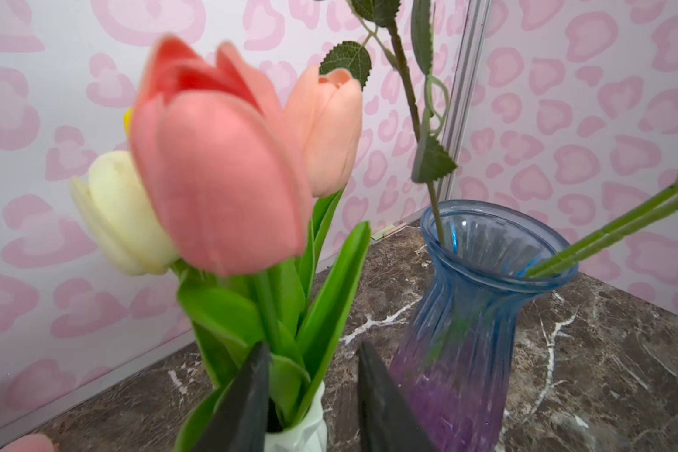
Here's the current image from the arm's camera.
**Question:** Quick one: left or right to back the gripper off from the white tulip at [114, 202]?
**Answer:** Right.

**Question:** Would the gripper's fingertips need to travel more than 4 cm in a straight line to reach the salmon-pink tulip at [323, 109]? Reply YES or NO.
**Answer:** YES.

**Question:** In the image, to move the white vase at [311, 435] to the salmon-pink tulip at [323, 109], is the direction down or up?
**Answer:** Up.

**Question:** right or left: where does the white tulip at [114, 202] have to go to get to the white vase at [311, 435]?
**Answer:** Right.

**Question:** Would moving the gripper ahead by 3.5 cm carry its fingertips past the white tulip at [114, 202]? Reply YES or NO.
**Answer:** YES.

